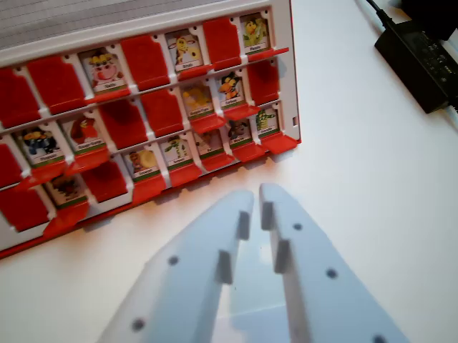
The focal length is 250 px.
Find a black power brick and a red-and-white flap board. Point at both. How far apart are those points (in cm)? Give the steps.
Black power brick: pixel (422, 53), depth ≈ 29.7 cm
Red-and-white flap board: pixel (154, 107), depth ≈ 20.0 cm
Offset in the image plane ≈ 30.5 cm
Depth offset = 29.7 - 20.0 = 9.7 cm
Straight-line distance = √(offset in the image plane² + depth offset²) = √(30.5² + 9.7²) = 32.0 cm
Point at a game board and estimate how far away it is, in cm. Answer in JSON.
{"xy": [283, 86], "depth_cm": 23.1}
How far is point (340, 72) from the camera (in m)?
0.314
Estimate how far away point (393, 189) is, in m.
0.259
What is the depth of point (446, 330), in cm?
21.1
